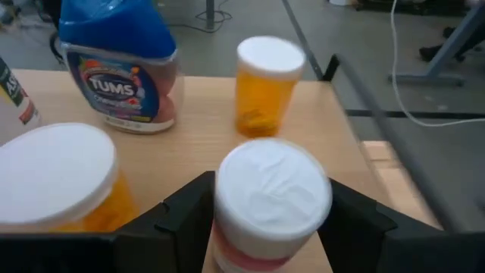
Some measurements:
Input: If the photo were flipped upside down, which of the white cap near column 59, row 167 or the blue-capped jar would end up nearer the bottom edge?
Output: the blue-capped jar
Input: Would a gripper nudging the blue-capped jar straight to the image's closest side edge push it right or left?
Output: left
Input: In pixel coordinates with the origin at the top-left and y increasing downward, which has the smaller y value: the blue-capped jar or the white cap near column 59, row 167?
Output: the blue-capped jar
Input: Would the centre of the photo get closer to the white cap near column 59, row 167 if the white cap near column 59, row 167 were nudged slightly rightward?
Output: yes
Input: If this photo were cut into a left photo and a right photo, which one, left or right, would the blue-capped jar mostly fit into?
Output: left
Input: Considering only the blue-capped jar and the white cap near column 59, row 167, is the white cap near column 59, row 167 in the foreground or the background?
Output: the foreground
